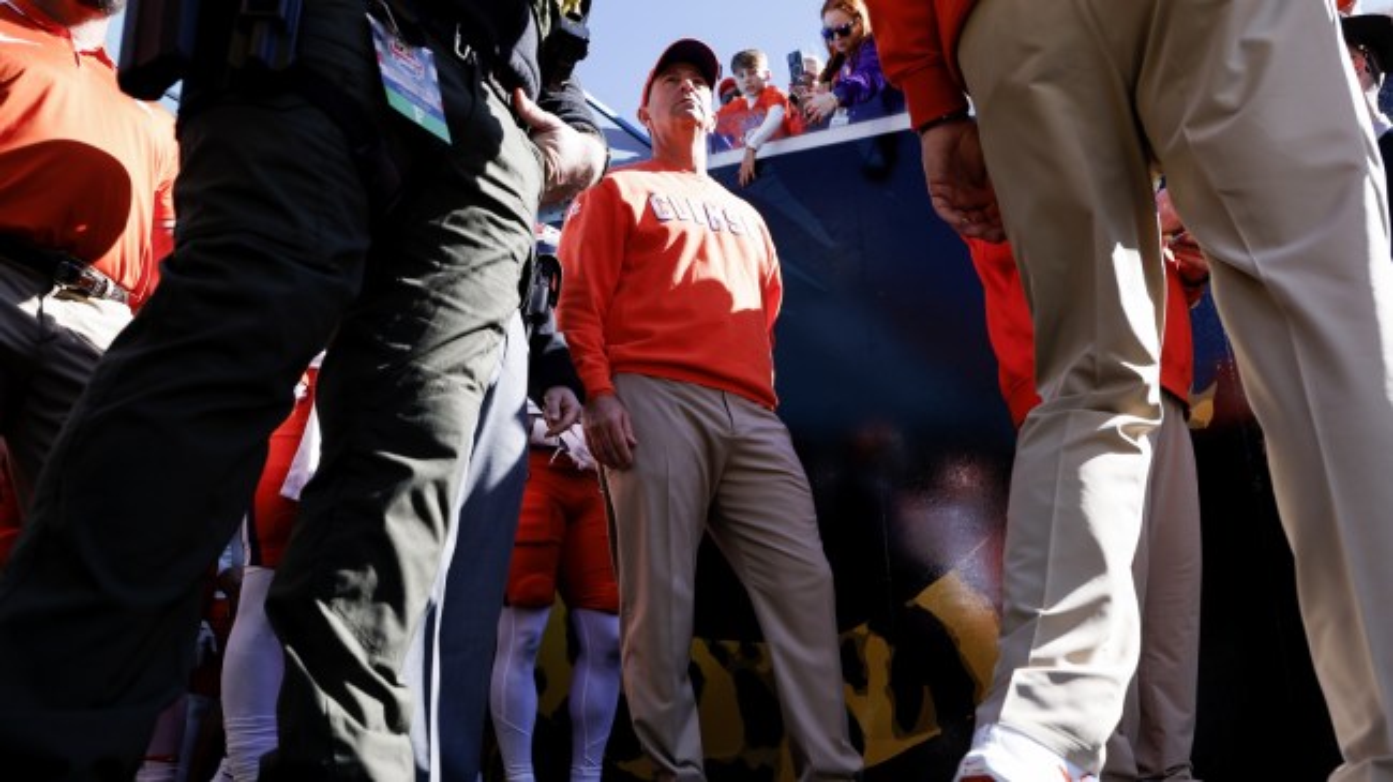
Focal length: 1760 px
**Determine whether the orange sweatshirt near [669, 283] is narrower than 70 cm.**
yes

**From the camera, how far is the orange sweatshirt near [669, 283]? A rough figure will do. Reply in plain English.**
The orange sweatshirt near [669, 283] has a depth from the camera of 422 cm.

